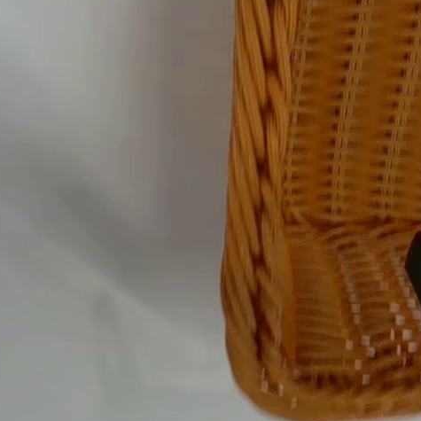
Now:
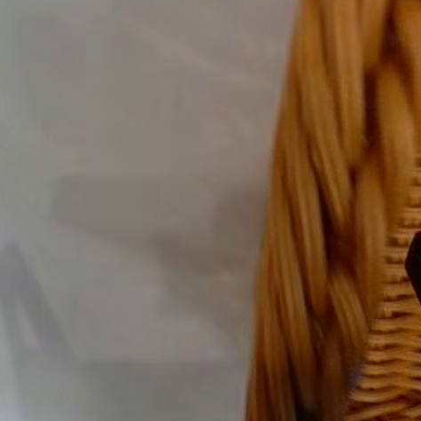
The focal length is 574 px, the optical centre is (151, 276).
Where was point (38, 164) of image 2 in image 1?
[91, 25]
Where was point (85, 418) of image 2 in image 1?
[121, 247]
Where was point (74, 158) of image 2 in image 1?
[116, 21]
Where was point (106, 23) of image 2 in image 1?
out of view
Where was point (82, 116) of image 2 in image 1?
out of view
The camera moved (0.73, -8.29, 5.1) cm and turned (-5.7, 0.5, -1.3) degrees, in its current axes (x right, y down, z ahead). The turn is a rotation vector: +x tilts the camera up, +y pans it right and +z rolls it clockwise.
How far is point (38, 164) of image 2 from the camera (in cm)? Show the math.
Same point in image 1: (91, 25)
Lens distortion: small
Corrected for the turn = (91, 25) rotated by (5.7, -0.5, 1.3) degrees = (89, -48)
Parallax in y = -48 − 164 = -212 px
Pixels from centre = -48 − 276 = -324 px
Depth = (focal length × move down − pixels from centre × move ahead) ÷ parallax = (574 × (-8.29) − (-324) × 5.1) ÷ (-212) = (-4758.46 − (-1652.4)) ÷ (-212) = -3106.06 ÷ (-212) = 14.7 cm
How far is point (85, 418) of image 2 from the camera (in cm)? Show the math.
Same point in image 1: (121, 247)
Lens distortion: small
Corrected for the turn = (121, 247) rotated by (5.7, -0.5, 1.3) degrees = (117, 189)
Parallax in y = 189 − 418 = -229 px
Pixels from centre = 189 − 276 = -87 px
Depth = (focal length × move down − pixels from centre × move ahead) ÷ parallax = (574 × (-8.29) − (-87) × 5.1) ÷ (-229) = (-4758.46 − (-443.7)) ÷ (-229) = -4314.76 ÷ (-229) = 18.8 cm
